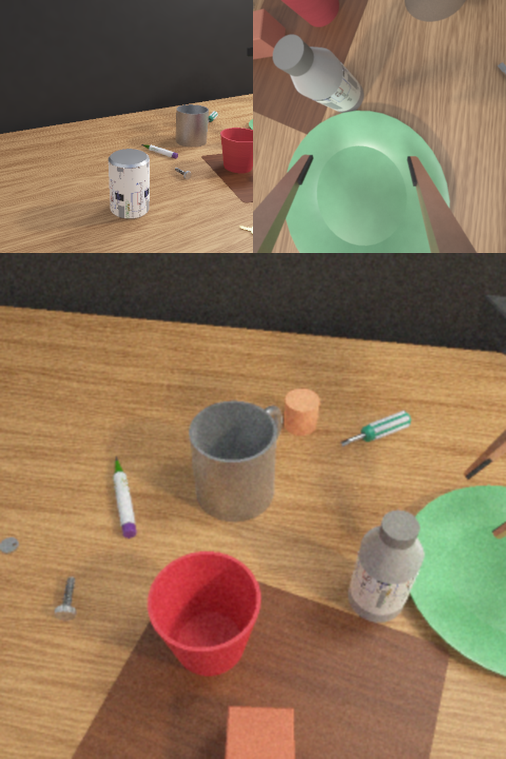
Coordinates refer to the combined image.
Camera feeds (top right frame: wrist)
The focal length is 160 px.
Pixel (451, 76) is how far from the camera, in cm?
21.2 cm
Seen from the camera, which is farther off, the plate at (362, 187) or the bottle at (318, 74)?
the plate
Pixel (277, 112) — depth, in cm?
26.6 cm
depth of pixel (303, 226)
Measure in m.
0.218 m
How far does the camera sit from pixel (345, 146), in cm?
22.6 cm
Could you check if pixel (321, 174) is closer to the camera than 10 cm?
nope
